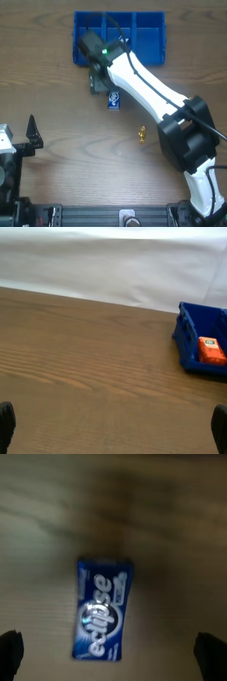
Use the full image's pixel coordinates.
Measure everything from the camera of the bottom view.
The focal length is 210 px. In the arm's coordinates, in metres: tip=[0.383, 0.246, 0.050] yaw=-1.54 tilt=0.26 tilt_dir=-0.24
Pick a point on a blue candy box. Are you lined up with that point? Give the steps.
Blue candy box: at (101, 608)
Spot straight below the gripper: (108, 600)
Offset right in the picture ≈ -0.004 m
Offset up in the picture ≈ -0.006 m
Picture right, in the arm's axes = (cos(yaw), sin(yaw)) = (cos(-1.54), sin(-1.54)) = (0.031, -1.000)
Picture up, in the arm's axes = (-sin(yaw), cos(yaw)) = (1.000, 0.031)
Move = offset right × picture right + offset up × picture up = -0.004 × (0.031, -1.000) + (-0.006) × (1.000, 0.031) = (-0.006, 0.004) m
New position = tip + move = (0.383, 0.246) + (-0.006, 0.004) = (0.377, 0.250) m
Length of the move = √((-0.006)² + 0.004²) = 0.007 m
Lined up (within 0.02 m)? 0.007 < 0.02, so yes
